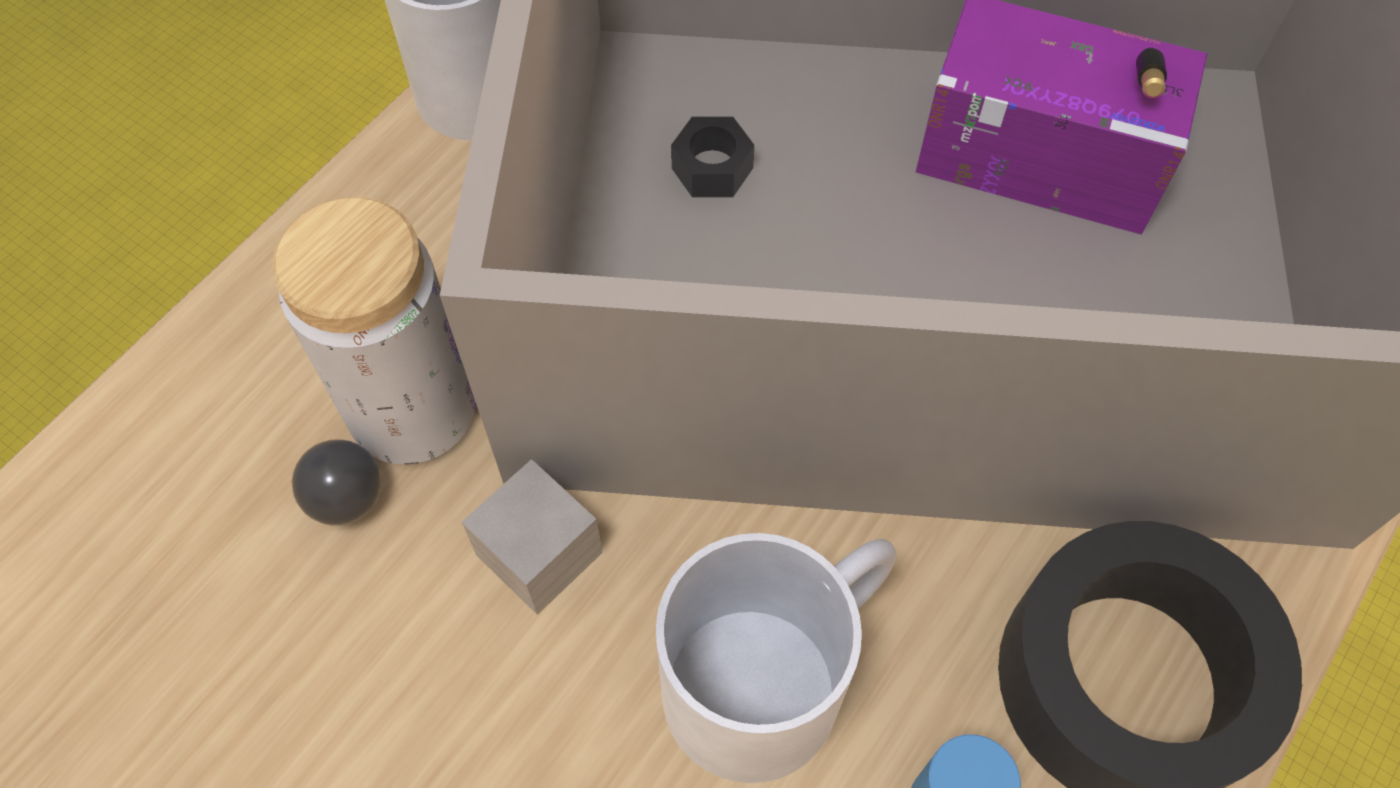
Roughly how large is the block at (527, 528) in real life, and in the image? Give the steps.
True span ≈ 5.4 cm
Edges: (493, 494), (576, 577)
Span in the image = √((576 - 493)² + (577 - 494)²) = 117 px
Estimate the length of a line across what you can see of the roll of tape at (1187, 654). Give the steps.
True span ≈ 12.0 cm
Edges: (999, 654), (1299, 654)
Span in the image = 1299 - 999 = 300 px
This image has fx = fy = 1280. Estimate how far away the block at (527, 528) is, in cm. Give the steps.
Distance = focal length · true span / span in the image = 1280 · 5.4 / 117 = 59.1 cm
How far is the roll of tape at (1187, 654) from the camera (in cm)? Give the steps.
Distance = focal length · true span / span in the image = 1280 · 12.0 / 300 = 51.2 cm
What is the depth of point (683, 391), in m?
0.511
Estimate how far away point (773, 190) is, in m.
0.688
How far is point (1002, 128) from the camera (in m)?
0.641
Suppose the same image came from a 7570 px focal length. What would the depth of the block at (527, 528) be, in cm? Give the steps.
Distance = focal length · true span / span in the image = 7570 · 5.4 / 117 = 349.4 cm
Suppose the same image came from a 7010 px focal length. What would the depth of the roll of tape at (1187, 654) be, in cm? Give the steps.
Distance = focal length · true span / span in the image = 7010 · 12.0 / 300 = 280.4 cm
